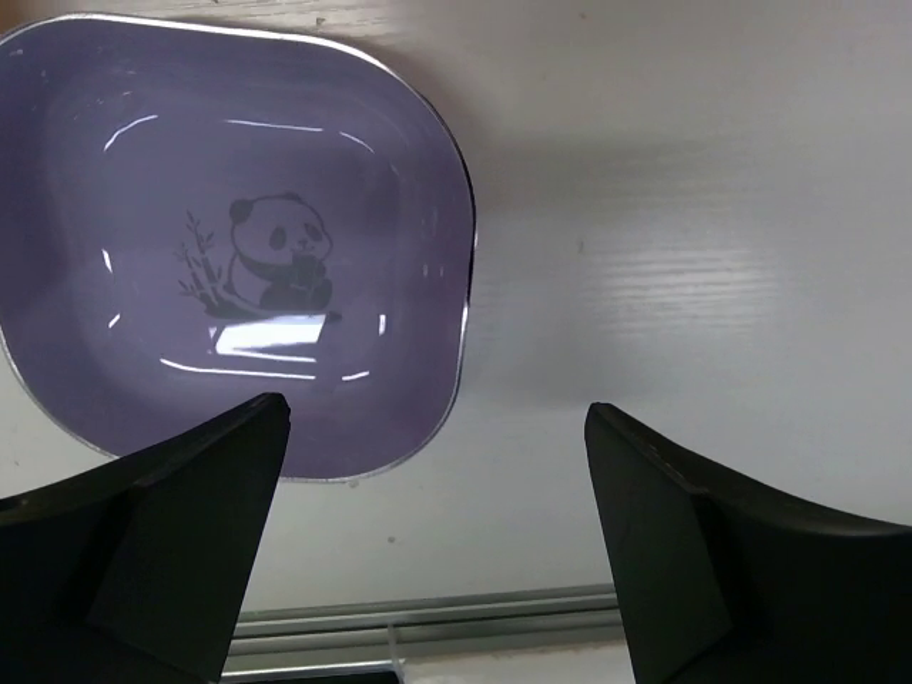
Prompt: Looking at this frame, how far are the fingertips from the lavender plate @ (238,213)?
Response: approximately 10.2 cm

